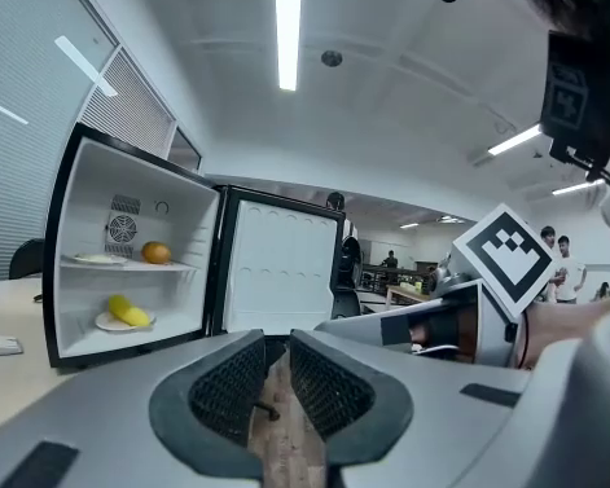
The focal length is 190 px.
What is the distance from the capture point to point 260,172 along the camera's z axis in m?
2.62

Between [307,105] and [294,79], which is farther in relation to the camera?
[307,105]

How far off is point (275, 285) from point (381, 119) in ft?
10.36

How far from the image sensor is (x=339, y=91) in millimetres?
2111

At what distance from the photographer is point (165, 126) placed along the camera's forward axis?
1538 mm

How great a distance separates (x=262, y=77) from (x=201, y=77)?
0.79 metres

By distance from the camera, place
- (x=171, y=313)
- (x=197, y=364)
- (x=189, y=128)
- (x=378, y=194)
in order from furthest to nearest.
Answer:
(x=378, y=194)
(x=189, y=128)
(x=171, y=313)
(x=197, y=364)

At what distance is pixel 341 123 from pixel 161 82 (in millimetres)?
2405

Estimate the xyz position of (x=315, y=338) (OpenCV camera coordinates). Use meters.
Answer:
(0.006, 0.049, 0.098)

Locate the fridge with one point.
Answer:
(74,249)

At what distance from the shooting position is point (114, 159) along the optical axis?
0.875 ft

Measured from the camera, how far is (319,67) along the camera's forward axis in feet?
5.75

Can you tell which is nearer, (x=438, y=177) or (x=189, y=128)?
(x=189, y=128)

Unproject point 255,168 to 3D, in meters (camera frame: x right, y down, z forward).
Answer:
(-0.690, -1.082, 2.615)

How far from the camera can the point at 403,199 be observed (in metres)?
2.86

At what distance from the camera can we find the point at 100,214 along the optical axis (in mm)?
353

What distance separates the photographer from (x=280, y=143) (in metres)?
2.61

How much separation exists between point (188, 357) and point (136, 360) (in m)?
0.02
